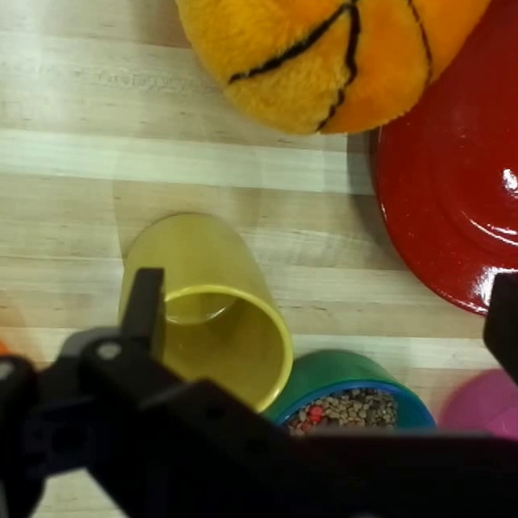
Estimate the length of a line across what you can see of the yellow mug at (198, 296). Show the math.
Physical span ≈ 12.1 cm
Opposite edges: (140, 234), (283, 387)
Apparent span = √((283 − 140)² + (387 − 234)²) = 209 px
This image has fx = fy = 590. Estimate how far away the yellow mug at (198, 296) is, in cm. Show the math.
Depth = focal length × physical span / apparent span = 590 × 12.1 / 209 = 34.2 cm
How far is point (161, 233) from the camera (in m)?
0.34
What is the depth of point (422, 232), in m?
0.36
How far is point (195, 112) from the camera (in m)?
0.34
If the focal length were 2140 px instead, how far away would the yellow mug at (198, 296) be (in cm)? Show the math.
Depth = focal length × physical span / apparent span = 2140 × 12.1 / 209 = 123.9 cm
